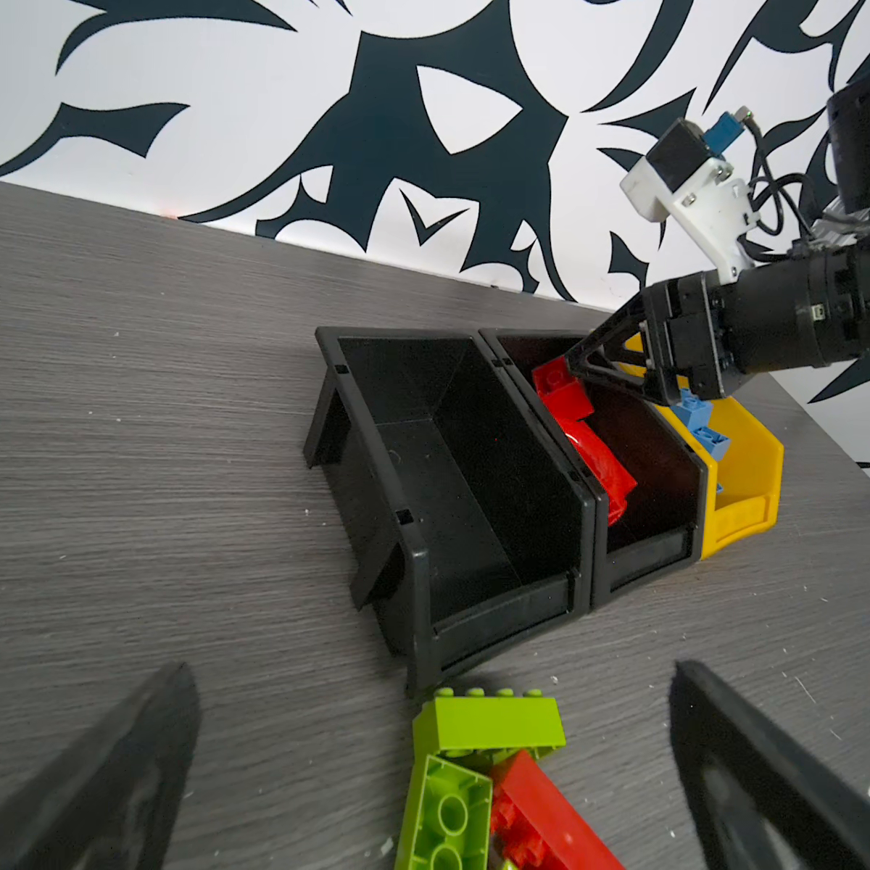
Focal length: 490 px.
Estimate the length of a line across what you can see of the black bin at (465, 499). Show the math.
Real size ≈ 18.4 cm
Edge pixels: (368, 329), (518, 641)
Apparent size = √((518 − 368)² + (641 − 329)²) = 346 px
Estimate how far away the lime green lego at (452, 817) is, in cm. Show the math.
Real size ≈ 3.6 cm
Edge pixels: (405, 812), (490, 821)
Apparent size = √((490 − 405)² + (821 − 812)²) = 85 px
Distance = focal length × real size ÷ apparent size = 490 × 3.6 ÷ 85 = 20.8 cm
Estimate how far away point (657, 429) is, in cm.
35.7
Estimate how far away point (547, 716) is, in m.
0.229
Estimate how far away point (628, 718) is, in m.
0.280
